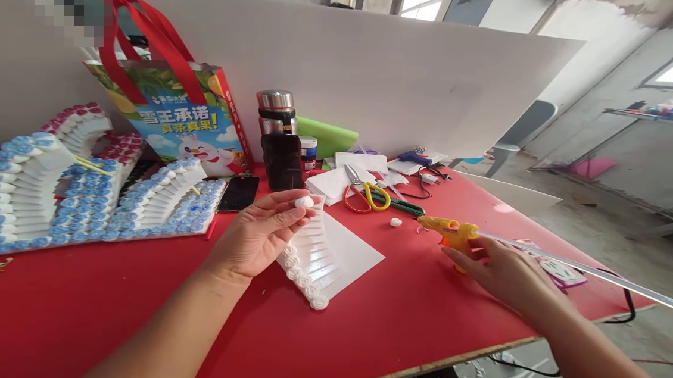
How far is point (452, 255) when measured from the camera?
0.27 meters

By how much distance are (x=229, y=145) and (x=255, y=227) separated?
318 mm

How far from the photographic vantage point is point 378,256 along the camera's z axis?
0.976 ft

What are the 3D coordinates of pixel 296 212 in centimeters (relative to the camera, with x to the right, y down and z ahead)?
(-4.4, 3.5, 19.8)

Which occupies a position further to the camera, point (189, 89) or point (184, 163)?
point (184, 163)

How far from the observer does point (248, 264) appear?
0.593 ft

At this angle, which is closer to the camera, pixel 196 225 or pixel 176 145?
pixel 196 225

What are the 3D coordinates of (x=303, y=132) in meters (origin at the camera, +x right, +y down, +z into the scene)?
(-0.091, -0.201, 0.511)

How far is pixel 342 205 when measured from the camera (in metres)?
0.41

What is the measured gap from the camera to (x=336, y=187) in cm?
43.9

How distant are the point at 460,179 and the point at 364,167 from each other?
1.003 ft

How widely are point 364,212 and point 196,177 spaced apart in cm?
35.2

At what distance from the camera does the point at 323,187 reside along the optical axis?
0.43 metres

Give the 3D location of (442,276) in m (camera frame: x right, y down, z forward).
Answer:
(0.169, 0.186, 0.288)

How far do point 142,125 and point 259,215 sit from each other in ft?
1.13

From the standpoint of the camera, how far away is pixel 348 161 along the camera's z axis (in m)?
0.53

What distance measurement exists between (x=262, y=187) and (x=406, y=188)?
37.3cm

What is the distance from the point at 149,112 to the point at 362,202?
44.6cm

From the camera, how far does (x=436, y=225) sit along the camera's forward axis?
32.1cm

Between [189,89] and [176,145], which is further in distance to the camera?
[176,145]

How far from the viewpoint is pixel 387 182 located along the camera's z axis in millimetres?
504
